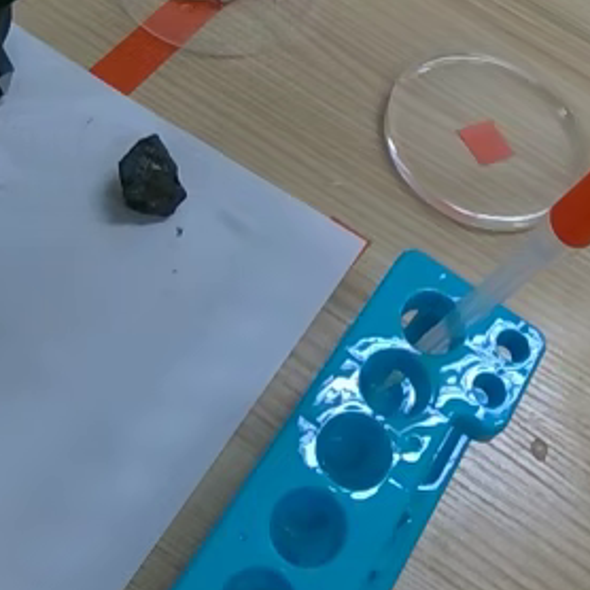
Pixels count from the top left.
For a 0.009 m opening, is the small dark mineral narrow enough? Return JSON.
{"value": false}
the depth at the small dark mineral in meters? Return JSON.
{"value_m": 0.302}
